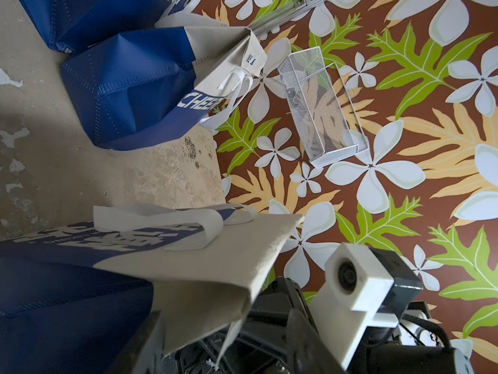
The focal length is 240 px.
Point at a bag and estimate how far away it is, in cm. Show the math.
Location: (149, 81)
Opposite edges: (77, 113), (261, 47)
Size in pixels = √((261 - 77)² + (113 - 47)²) = 195 px
Actual size ≈ 27.4 cm
Distance from the camera = focal length · actual size / size in pixels = 240 · 27.4 / 195 = 33.7 cm
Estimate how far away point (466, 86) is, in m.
0.565
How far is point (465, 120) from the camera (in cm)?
56.2
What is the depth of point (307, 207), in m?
0.706
